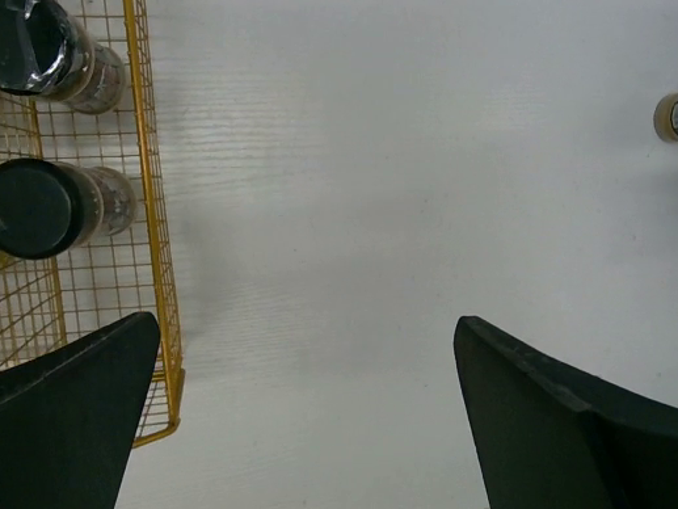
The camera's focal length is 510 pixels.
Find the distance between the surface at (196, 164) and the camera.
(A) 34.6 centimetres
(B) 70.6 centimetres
A
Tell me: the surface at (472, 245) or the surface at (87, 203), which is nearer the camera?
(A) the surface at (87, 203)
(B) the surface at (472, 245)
A
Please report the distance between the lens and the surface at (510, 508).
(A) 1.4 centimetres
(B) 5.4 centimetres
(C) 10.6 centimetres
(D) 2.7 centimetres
C
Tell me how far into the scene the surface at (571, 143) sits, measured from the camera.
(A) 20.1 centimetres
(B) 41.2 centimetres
B
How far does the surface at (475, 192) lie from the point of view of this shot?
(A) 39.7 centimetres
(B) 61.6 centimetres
A
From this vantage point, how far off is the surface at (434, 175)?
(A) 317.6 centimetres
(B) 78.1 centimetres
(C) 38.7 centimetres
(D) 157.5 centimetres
C
